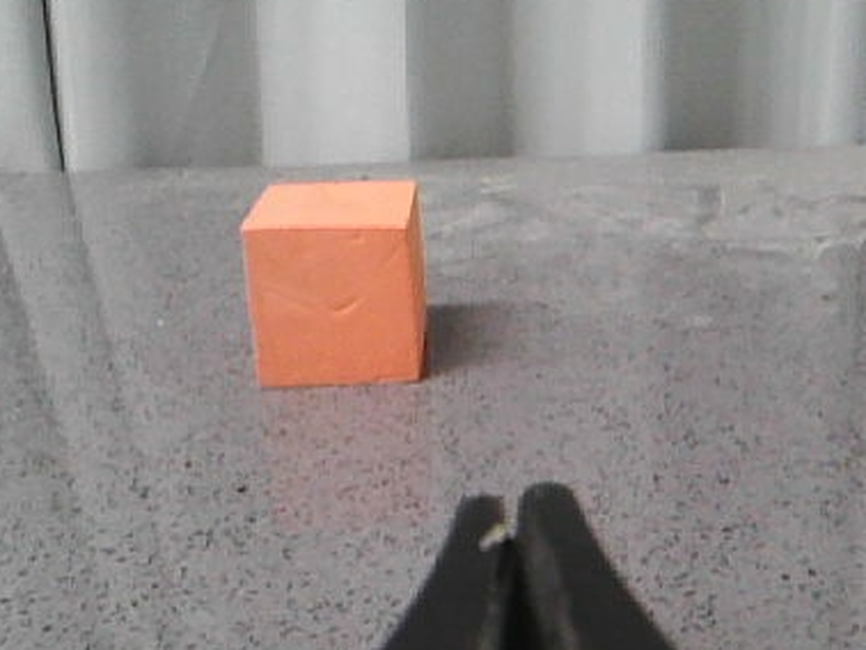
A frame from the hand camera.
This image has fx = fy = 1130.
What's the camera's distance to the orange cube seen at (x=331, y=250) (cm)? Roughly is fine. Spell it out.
forty centimetres

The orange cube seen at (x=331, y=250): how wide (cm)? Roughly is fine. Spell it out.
six centimetres

